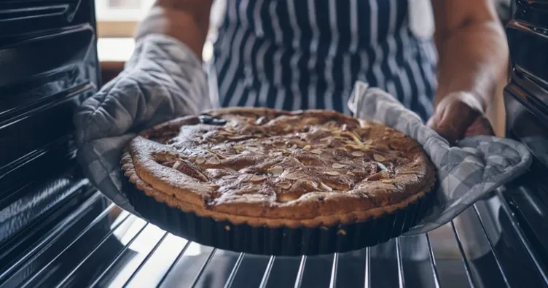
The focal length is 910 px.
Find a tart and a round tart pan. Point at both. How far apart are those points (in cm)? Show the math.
Tart: pixel (277, 180), depth ~ 80.0 cm
Round tart pan: pixel (280, 234), depth ~ 74.3 cm
Offset in the image plane ~ 4.2 cm
Depth offset = 80.0 - 74.3 = 5.7 cm
Distance = sqrt(offset in the image plane**2 + depth offset**2) = sqrt(4.2**2 + 5.7**2) = 7.1 cm
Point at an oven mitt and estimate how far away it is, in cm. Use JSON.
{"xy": [449, 162], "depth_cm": 84.8}
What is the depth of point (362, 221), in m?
0.754
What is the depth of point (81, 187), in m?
0.908
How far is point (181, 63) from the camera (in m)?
1.056
